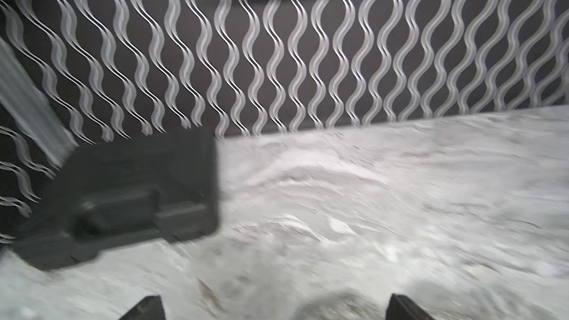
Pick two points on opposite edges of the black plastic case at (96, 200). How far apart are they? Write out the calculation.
Actual size ~ 24.7 cm
Opposite edges: (31, 215), (216, 175)
Size in pixels = sqrt((216 - 31)**2 + (215 - 175)**2) = 189 px
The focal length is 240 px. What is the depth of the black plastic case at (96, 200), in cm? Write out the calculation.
Distance from the camera = focal length * actual size / size in pixels = 240 * 24.7 / 189 = 31.4 cm
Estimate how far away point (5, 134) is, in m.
0.356
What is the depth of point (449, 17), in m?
0.392
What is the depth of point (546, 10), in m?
0.393
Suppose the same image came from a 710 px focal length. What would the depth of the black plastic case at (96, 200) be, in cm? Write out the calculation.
Distance from the camera = focal length * actual size / size in pixels = 710 * 24.7 / 189 = 92.8 cm
